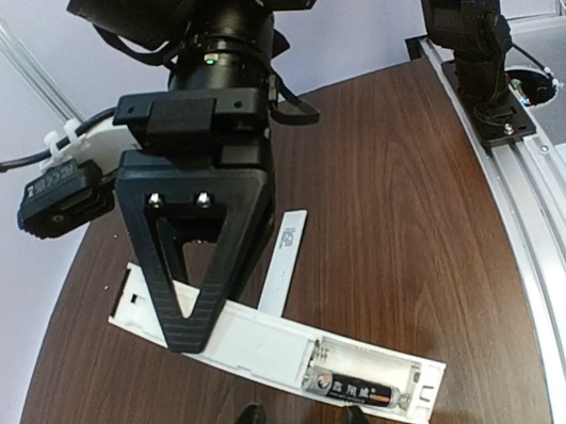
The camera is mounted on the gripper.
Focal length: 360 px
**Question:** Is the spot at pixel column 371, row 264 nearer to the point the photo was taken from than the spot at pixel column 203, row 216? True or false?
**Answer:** False

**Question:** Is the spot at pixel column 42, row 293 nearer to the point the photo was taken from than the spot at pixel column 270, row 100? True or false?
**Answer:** False

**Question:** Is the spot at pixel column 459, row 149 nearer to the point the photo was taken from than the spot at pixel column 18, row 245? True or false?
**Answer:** True

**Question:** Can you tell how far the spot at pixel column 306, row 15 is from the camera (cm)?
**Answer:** 54.3 centimeters

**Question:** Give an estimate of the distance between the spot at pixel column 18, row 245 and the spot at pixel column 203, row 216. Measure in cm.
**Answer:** 61.7 centimeters

